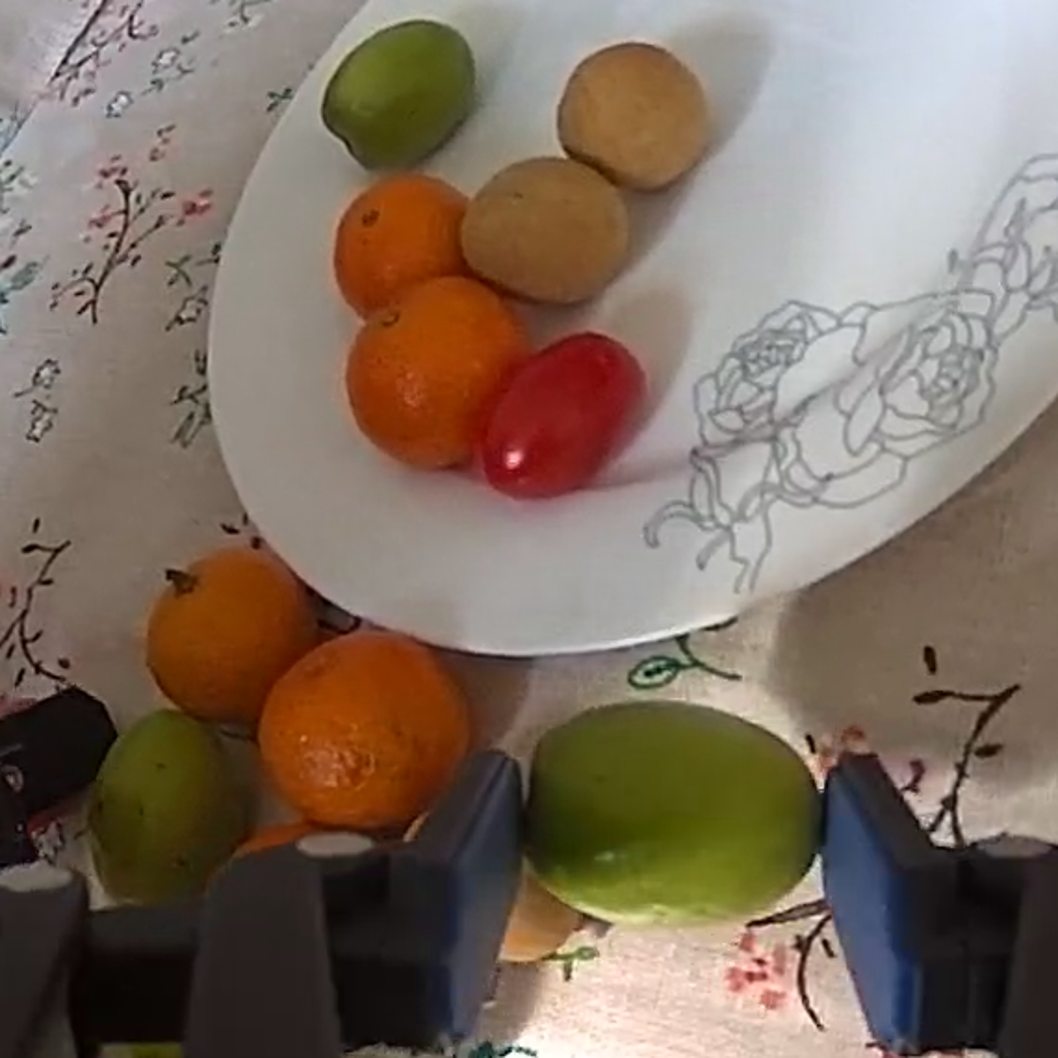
Operator: If the camera were focused on the brown fruit at pixel (544, 231), would switching to the green fruit at pixel (658, 808) mean focusing farther away?
Robot: no
Operator: With y pointing up, when moving the mouse from the green fruit at pixel (658, 808) to the brown fruit at pixel (544, 231), is the vertical offset positive or negative?
Robot: positive
Operator: Working up from the photo's lower edge, would the brown fruit at pixel (544, 231) be met later than the green fruit at pixel (658, 808)?
Robot: yes
Operator: An arrow in the image starts at the brown fruit at pixel (544, 231) and ends at the orange at pixel (368, 724). Ignoring vertical movement, which way does it point, right or left?
Robot: left
Operator: Suppose the orange at pixel (368, 724) is moved to where the brown fruit at pixel (544, 231) now sits. Which way does it go in the image, left or right?
Robot: right
